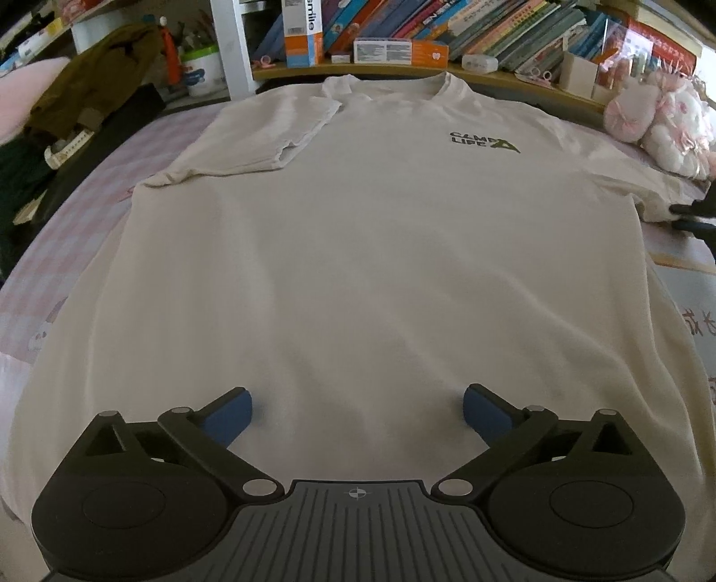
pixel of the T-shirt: <358, 251>
